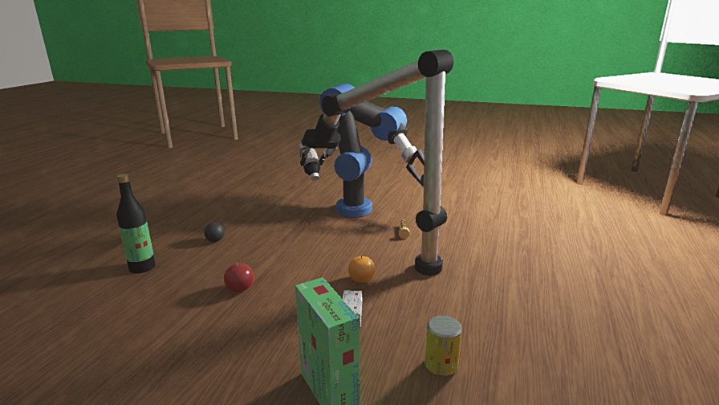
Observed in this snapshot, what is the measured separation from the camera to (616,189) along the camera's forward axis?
6.652ft

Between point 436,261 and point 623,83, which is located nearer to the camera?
point 436,261

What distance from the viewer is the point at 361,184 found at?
1.762 meters

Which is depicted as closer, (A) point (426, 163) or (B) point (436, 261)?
(A) point (426, 163)

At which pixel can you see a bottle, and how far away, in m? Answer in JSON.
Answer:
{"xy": [134, 230], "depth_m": 1.356}

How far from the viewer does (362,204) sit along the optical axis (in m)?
1.798

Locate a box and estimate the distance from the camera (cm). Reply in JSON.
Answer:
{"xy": [328, 344], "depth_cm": 81.7}

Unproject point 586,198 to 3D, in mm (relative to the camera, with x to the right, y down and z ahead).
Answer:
(943, -15, 1928)

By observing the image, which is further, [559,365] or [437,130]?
[437,130]

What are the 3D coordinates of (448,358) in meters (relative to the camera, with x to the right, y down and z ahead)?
(0.188, 0.331, 0.983)

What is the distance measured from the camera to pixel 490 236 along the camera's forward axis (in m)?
1.617

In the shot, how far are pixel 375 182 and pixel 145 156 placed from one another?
4.322ft

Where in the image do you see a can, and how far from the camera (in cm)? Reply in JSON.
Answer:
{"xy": [443, 345], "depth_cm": 97.0}

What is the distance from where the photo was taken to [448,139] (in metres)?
2.815

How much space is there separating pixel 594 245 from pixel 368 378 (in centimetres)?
97.2

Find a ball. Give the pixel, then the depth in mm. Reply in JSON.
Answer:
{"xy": [213, 232], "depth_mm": 1555}

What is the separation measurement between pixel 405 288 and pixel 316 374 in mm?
472

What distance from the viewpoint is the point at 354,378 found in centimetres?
87.7

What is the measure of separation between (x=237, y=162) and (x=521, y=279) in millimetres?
1590

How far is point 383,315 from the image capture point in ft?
3.959

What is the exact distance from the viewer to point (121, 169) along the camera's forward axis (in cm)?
233.3
